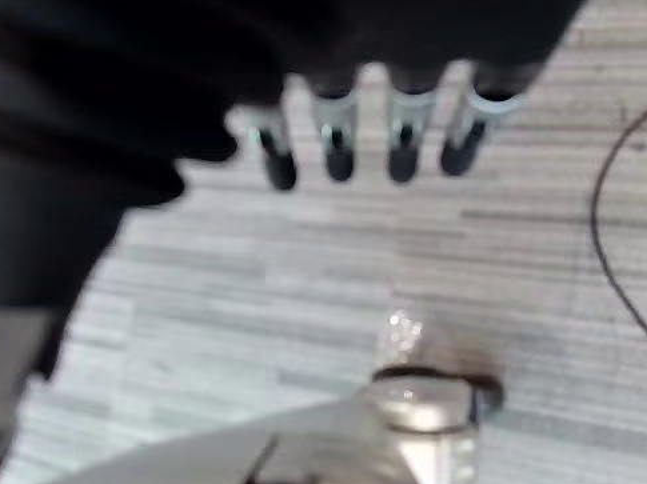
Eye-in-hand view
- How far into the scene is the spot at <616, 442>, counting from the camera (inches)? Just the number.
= 20.4
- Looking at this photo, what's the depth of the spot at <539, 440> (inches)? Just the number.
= 21.6
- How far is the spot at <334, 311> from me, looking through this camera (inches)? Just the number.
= 26.8
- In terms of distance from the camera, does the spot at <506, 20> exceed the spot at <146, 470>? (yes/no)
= no
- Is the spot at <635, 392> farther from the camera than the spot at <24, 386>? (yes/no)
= yes
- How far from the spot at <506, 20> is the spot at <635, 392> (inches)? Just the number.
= 25.5
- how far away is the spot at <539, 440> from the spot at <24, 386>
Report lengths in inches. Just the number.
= 24.5
